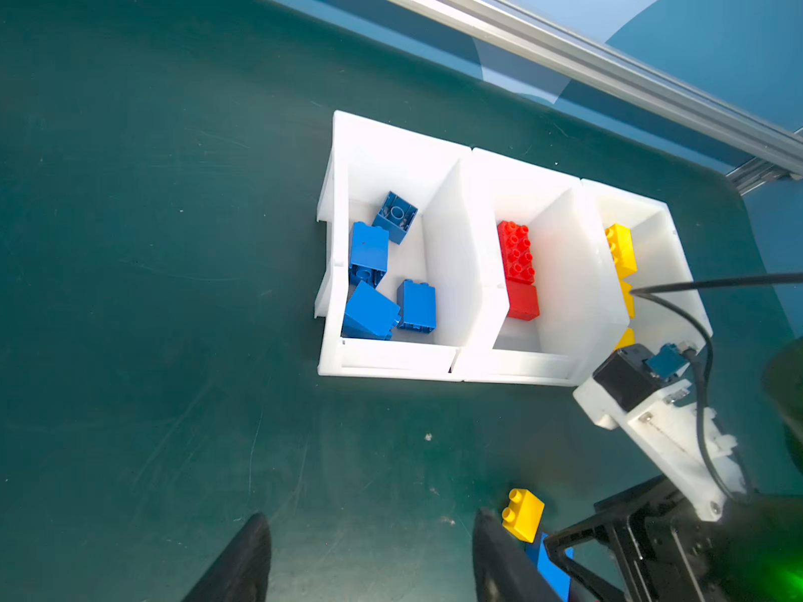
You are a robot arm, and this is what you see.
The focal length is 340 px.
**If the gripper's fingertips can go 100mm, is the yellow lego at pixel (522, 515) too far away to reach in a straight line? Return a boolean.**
true

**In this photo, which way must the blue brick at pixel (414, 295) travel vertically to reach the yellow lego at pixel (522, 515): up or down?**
down

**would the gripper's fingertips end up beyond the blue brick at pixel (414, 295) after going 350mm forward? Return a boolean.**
true

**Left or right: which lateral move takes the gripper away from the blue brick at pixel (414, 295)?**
left

